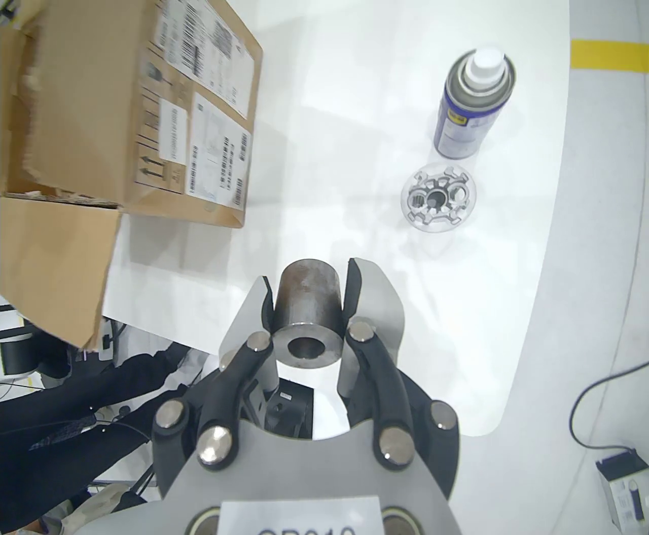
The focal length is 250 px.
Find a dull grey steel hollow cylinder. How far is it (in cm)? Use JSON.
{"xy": [307, 320], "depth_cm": 10.3}
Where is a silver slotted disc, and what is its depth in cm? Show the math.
Pixel: (438, 197)
Edges: (401, 198), (475, 198)
Size in the image = 475 - 401 = 74 px
Actual size ≈ 6.0 cm
Distance from the camera = focal length · actual size / size in the image = 250 · 6.0 / 74 = 20.3 cm
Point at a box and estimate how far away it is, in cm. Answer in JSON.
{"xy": [129, 105], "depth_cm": 18.0}
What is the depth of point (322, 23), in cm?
28.5
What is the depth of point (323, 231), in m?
0.305
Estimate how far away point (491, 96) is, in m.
0.151
